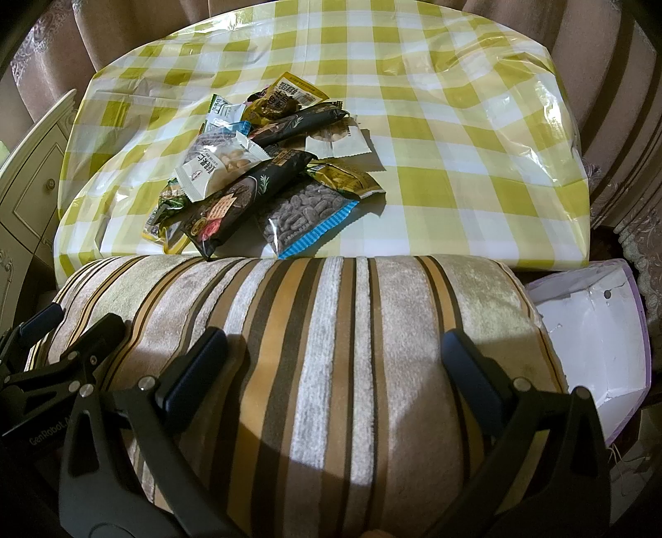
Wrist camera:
Of the two, the point at [446, 208] and the point at [315, 378], the farther is the point at [446, 208].
Of the two, the point at [231, 130] and the point at [194, 62], the farther is the point at [194, 62].
Of the two, the point at [257, 179] and the point at [234, 354], the farther is the point at [257, 179].
Looking through the camera, the point at [399, 201] is about 23.1 cm away.
Measured in 3D, the distance from the point at [231, 130] to the point at [234, 354] is 24.9 cm.
The actual distance between the point at [446, 208] and the point at [315, 378] is close to 19.9 cm.
